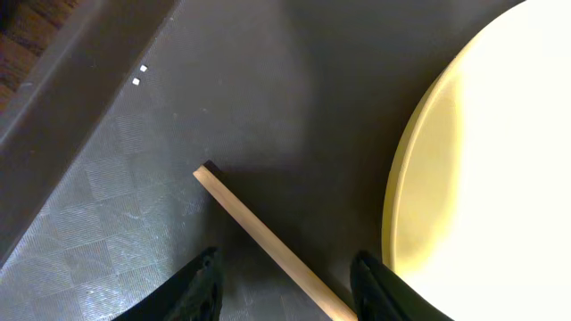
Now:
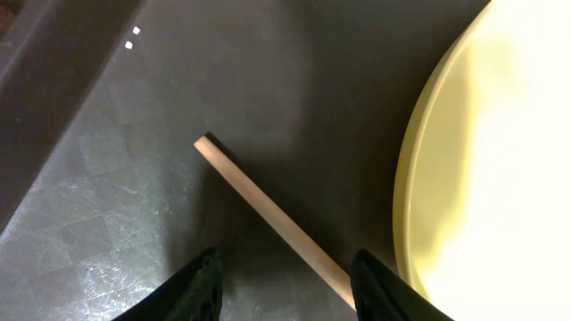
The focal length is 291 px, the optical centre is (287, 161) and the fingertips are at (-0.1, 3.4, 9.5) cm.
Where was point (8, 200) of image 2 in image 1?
[18, 225]
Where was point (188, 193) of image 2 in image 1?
[187, 219]
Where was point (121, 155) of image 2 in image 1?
[125, 182]
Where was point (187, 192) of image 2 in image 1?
[186, 217]
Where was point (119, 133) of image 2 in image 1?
[124, 162]
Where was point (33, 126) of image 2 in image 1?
[45, 156]
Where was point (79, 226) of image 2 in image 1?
[82, 250]
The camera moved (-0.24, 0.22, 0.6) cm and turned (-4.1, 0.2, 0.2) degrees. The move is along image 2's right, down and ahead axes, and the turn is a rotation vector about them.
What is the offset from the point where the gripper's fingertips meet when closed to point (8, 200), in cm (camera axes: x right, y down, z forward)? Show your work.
Match in image 1: (18, 225)
Lens distortion: small
Without the rotation = (18, 225) rotated by (4.1, -0.2, -0.2) degrees = (20, 205)
Disparity in x = 20 - 8 = 12 px
Pixels from centre = 20 - 287 = -267 px
Depth = (focal length * move right - pixels from centre * move ahead) / disparity = (291 * (-0.24) - (-267) * 0.6) / 12 = (-69.84 - (-160.2)) / 12 = 90.36 / 12 = 7.5 cm
Right of the camera = (x - centre x) * depth / focal length = (8 - 287) * 7.5 / 291 = -7.2 cm
Down from the camera = (y - centre y) * depth / focal length = (200 - 161) * 7.5 / 291 = 1.0 cm
From the fingertips = (right, down, depth) - fingertips = (-7.2, 1.0, 7.5) - (-0.1, 3.4, 9.5) = (-7.1, -2.4, -2.0) cm
Would closing now pinch that exact spot? no
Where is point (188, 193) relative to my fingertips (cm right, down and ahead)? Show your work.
Match in image 1: (187, 219)
Lens distortion: small
Without the rotation = (187, 219) rotated by (4.1, -0.2, -0.2) degrees = (187, 198)
Disparity in y = 198 - 193 = 5 px, too small to triangulate
Depth ≈ 9.4 cm
Right of the camera = (x - centre x) * depth / focal length = (188 - 287) * 9.4 / 291 = -3.2 cm
Down from the camera = (y - centre y) * depth / focal length = (193 - 161) * 9.4 / 291 = 1.0 cm
From the fingertips = (right, down, depth) - fingertips = (-3.2, 1.0, 9.4) - (-0.1, 3.4, 9.5) = (-3.1, -2.4, -0.1) cm
Would closing now pinch that exact spot? no
